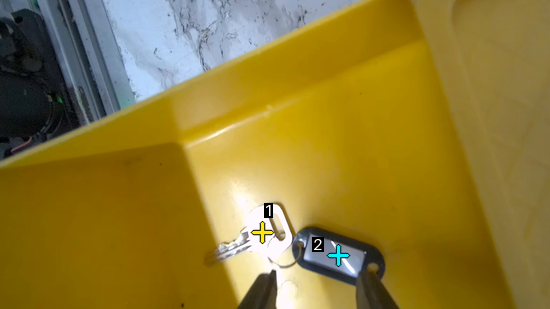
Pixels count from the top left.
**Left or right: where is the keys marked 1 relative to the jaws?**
left

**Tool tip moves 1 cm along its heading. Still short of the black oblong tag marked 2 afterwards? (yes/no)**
yes

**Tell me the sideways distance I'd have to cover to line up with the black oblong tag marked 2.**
1.4 cm right

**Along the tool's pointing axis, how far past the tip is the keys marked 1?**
3.5 cm

